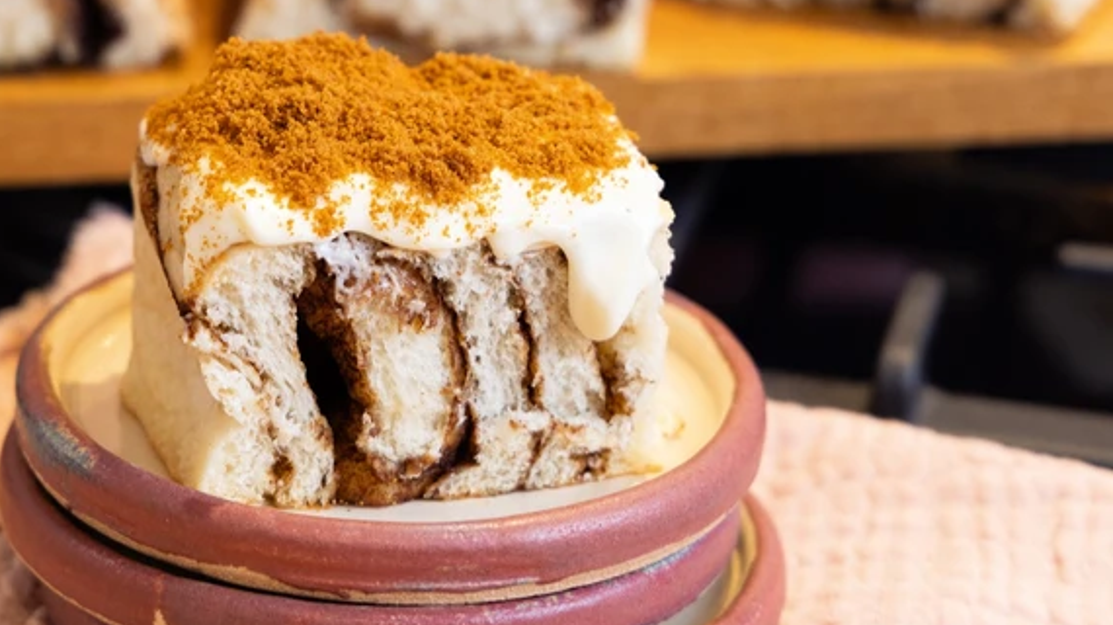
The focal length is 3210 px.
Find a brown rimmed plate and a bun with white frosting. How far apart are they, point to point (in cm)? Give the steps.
Brown rimmed plate: pixel (393, 536), depth ≈ 53.5 cm
Bun with white frosting: pixel (391, 278), depth ≈ 55.6 cm
Offset in the image plane ≈ 4.1 cm
Depth offset = 55.6 − 53.5 = 2.1 cm
Straight-line distance = √(offset in the image plane² + depth offset²) = √(4.1² + 2.1²) = 4.6 cm
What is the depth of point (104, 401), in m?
0.58
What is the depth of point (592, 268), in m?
0.56
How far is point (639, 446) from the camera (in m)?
0.57
